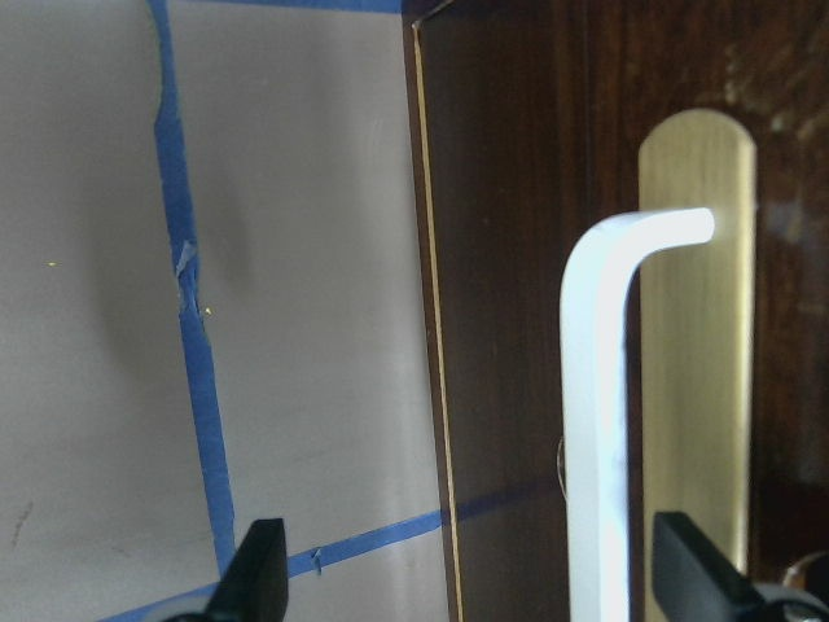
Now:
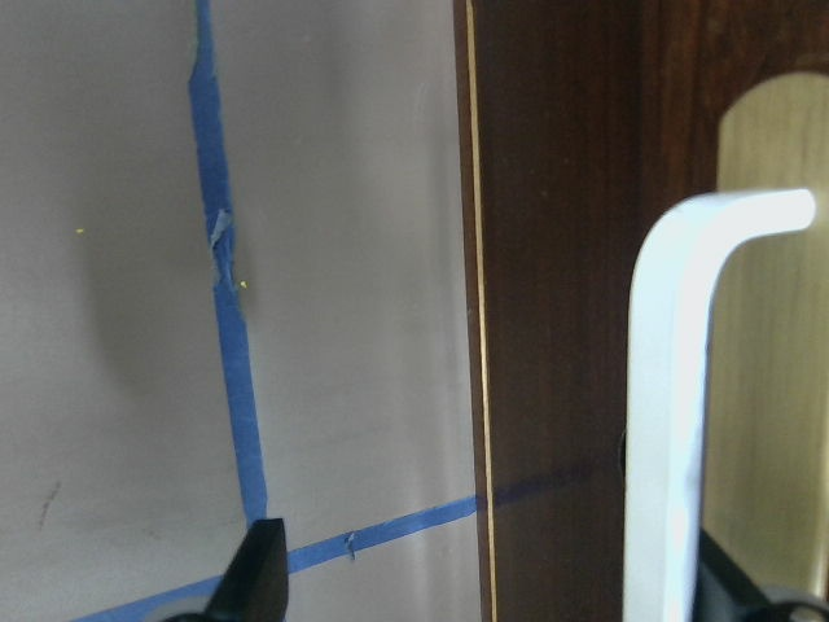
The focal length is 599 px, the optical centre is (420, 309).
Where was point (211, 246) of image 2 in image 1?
[177, 276]
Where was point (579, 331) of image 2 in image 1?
[517, 346]
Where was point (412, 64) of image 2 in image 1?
[365, 103]
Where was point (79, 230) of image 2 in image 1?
[52, 263]
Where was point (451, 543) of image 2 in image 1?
[417, 558]
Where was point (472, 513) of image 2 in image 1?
[436, 528]
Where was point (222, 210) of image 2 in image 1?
[187, 242]
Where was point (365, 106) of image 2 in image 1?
[322, 143]
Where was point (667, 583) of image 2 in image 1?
moved
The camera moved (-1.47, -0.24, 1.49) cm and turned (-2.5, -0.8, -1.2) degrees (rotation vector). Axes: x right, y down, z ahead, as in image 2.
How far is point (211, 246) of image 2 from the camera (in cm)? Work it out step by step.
Match in image 1: (177, 276)
Lens distortion: small
With the camera's turn undone = (177, 276) rotated by (2.5, 0.8, 1.2) degrees = (187, 245)
Parallax in x = 187 - 211 = -24 px
Pixels from centre = 187 - 420 = -233 px
Depth = (focal length * move right - pixels from centre * move ahead) / parallax = (599 * (-1.47) - (-233) * 1.49) / (-24) = (-880.53 - (-347.17)) / (-24) = -533.36 / (-24) = 22.2 cm
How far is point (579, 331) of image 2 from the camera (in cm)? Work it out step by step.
Match in image 1: (517, 346)
Lens distortion: small
With the camera's turn undone = (517, 346) rotated by (2.5, 0.8, 1.2) degrees = (525, 322)
Parallax in x = 525 - 579 = -54 px
Pixels from centre = 525 - 420 = 105 px
Depth = (focal length * move right - pixels from centre * move ahead) / parallax = (599 * (-1.47) - 105 * 1.49) / (-54) = (-880.53 - 156.45) / (-54) = -1036.98 / (-54) = 19.2 cm
